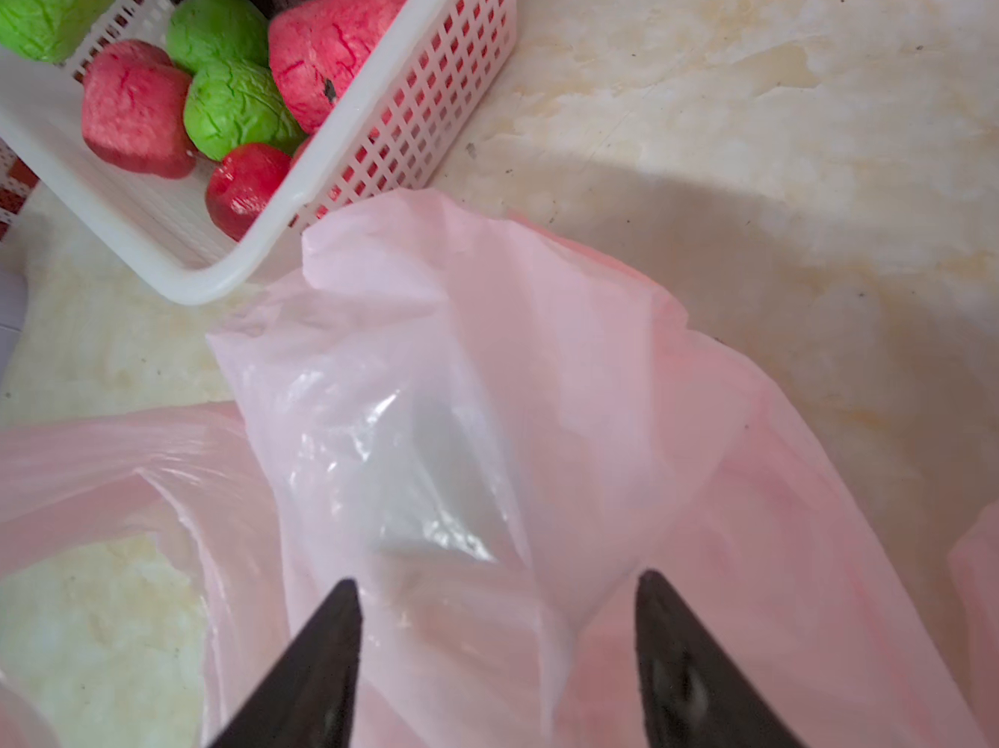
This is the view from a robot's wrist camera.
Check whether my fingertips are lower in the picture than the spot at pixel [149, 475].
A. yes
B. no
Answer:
A.
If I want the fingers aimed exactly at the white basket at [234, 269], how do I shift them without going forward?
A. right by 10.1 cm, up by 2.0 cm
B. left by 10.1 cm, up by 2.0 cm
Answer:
B.
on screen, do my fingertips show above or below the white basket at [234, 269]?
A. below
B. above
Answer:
A.
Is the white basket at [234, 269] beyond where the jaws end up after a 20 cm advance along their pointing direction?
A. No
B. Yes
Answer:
A.
